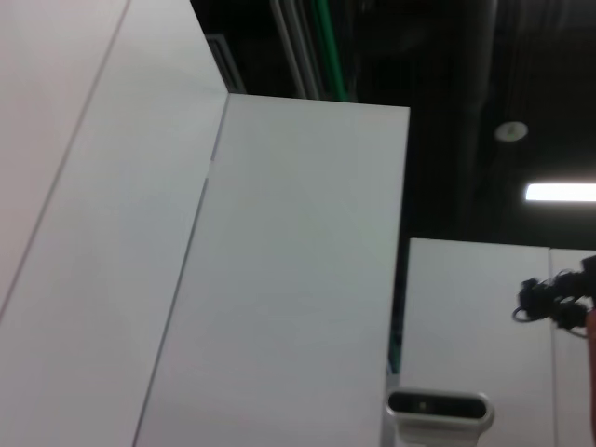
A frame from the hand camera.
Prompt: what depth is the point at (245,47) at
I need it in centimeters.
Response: Approximately 211.4 centimeters.

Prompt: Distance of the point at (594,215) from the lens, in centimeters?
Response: Somewhere near 309.2 centimeters.

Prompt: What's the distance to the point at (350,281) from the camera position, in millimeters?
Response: About 952 millimeters.

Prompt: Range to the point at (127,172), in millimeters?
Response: About 787 millimeters.

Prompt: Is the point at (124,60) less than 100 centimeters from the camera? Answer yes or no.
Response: yes

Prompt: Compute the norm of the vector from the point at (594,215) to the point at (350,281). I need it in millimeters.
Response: It comes to 2638 millimeters.

